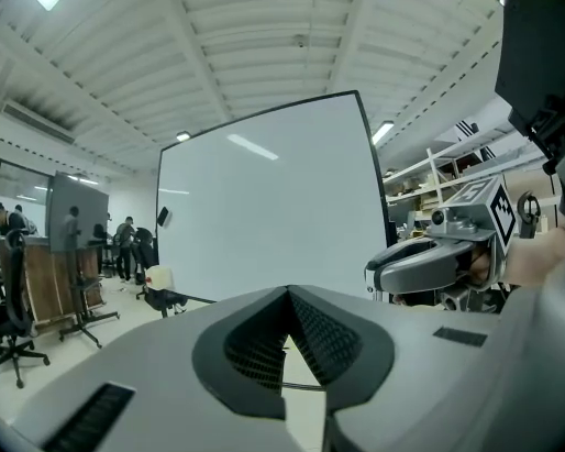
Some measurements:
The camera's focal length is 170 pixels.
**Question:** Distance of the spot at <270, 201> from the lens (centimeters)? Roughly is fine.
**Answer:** 68 centimeters.

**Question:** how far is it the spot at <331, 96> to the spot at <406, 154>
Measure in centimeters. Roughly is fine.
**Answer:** 424 centimeters.

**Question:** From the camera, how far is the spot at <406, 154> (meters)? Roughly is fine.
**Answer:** 3.39 meters.

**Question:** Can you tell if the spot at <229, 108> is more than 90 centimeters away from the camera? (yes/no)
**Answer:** Yes.

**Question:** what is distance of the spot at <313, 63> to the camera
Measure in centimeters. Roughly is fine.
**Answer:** 136 centimeters.

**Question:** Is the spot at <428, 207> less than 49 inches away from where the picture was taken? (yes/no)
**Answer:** No.

